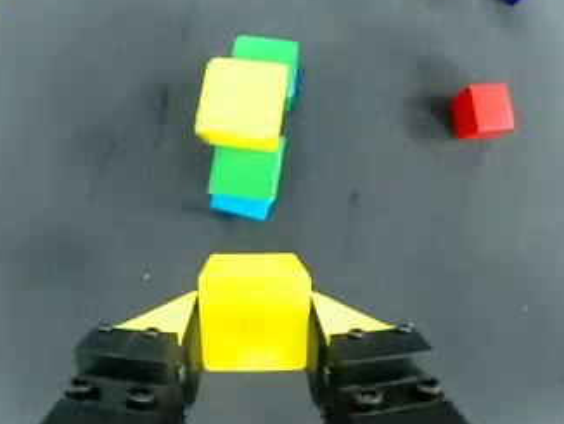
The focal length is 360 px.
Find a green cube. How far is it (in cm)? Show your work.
Location: (243, 173)
Edge pixels: (213, 161), (280, 170)
Span in pixels = √((280 − 213)² + (170 − 161)²) = 68 px
Physical span ≈ 3.1 cm
Depth = focal length × physical span ÷ span in pixels = 360 × 3.1 ÷ 68 = 16.4 cm
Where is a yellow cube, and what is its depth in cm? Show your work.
Location: (243, 99)
Edge pixels: (235, 146), (248, 61)
Span in pixels = √((248 − 235)² + (146 − 61)²) = 86 px
Physical span ≈ 3.4 cm
Depth = focal length × physical span ÷ span in pixels = 360 × 3.4 ÷ 86 = 14.2 cm
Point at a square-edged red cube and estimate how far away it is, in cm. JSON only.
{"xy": [481, 108], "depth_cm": 18.9}
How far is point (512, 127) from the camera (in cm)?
18.7
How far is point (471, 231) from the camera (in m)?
0.208
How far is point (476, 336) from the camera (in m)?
0.197
